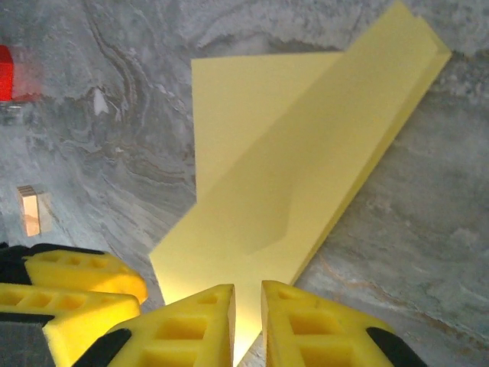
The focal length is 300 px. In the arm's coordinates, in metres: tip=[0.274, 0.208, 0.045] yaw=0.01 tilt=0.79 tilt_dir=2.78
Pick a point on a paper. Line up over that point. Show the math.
Paper: pixel (260, 221)
Spot straight below the gripper: (300, 265)
Offset right in the image ≈ -0.018 m
Offset up in the image ≈ 0.014 m
Image right, in the arm's axes = (cos(yaw), sin(yaw)) = (cos(0.01), sin(0.01)) = (1.000, 0.010)
Image up, in the arm's axes = (-sin(yaw), cos(yaw)) = (-0.010, 1.000)
Move = offset right * image right + offset up * image up = -0.018 * (1.000, 0.010) + 0.014 * (-0.010, 1.000) = (-0.018, 0.014) m
Goal = tip + move = (0.274, 0.208) + (-0.018, 0.014) = (0.256, 0.222) m
Length of the move = sqrt((-0.018)^2 + 0.014^2) = 0.023 m
Lined up already (within 0.02 m)? 0.023 >= 0.02, so no
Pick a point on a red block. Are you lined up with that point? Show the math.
Red block: pixel (4, 83)
Spot straight below the gripper: (300, 265)
Offset right in the image ≈ -0.385 m
Offset up in the image ≈ 0.111 m
Image right, in the arm's axes = (cos(yaw), sin(yaw)) = (cos(0.01), sin(0.01)) = (1.000, 0.010)
Image up, in the arm's axes = (-sin(yaw), cos(yaw)) = (-0.010, 1.000)
Move = offset right * image right + offset up * image up = -0.385 * (1.000, 0.010) + 0.111 * (-0.010, 1.000) = (-0.386, 0.107) m
Goal = tip + move = (0.274, 0.208) + (-0.386, 0.107) = (-0.112, 0.315) m
Length of the move = sqrt((-0.386)^2 + 0.107^2) = 0.401 m
Lined up (within 0.02 m)? 0.401 >= 0.02, so no
